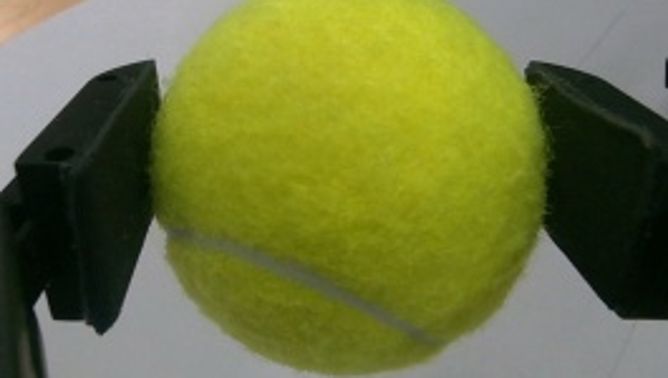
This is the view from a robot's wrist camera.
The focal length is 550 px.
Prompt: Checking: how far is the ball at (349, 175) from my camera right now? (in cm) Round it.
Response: 8 cm

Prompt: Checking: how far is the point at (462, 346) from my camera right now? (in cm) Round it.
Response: 25 cm

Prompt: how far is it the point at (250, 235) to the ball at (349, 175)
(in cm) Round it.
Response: 2 cm

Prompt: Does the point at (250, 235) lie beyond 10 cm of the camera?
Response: No

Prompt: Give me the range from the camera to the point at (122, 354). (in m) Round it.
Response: 0.23 m

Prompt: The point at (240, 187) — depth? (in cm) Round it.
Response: 8 cm

